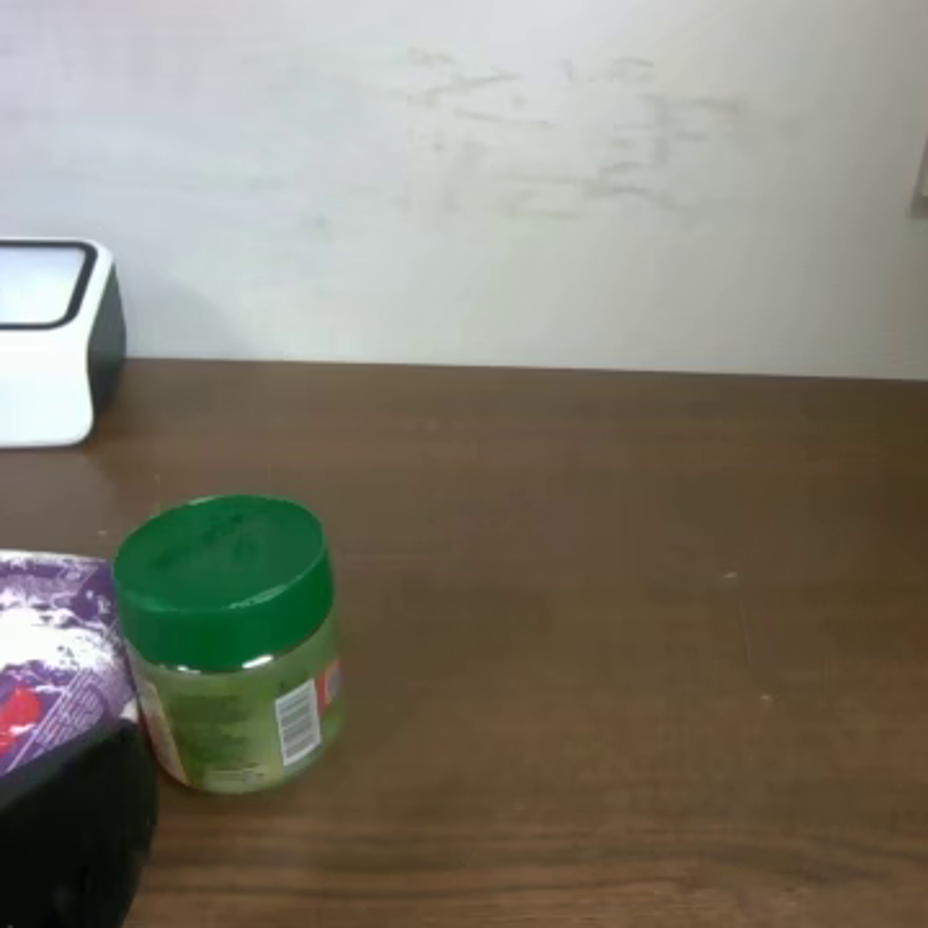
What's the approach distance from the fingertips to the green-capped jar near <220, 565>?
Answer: 15.4 cm
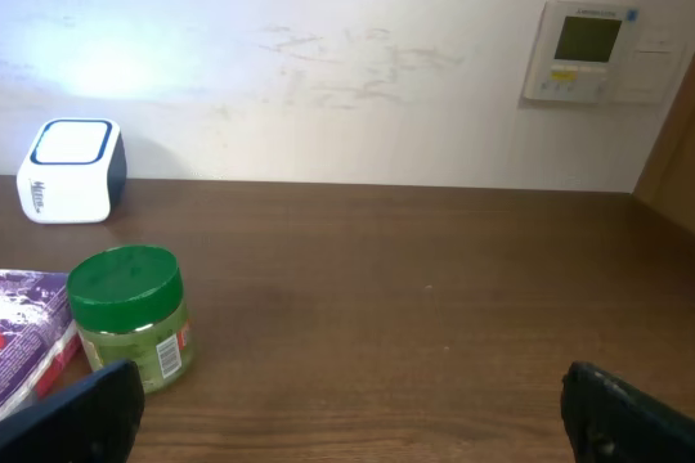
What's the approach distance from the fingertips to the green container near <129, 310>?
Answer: 13.2 cm
